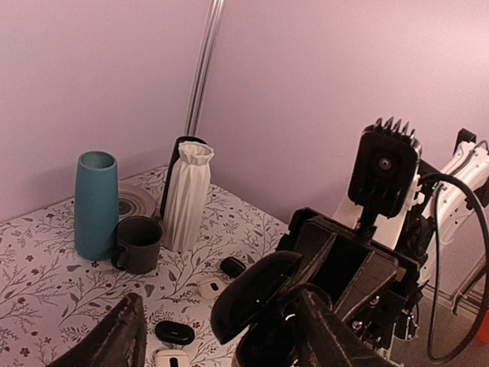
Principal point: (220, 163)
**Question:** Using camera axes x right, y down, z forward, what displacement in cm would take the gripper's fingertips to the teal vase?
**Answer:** (-21.0, -1.8, 35.4)

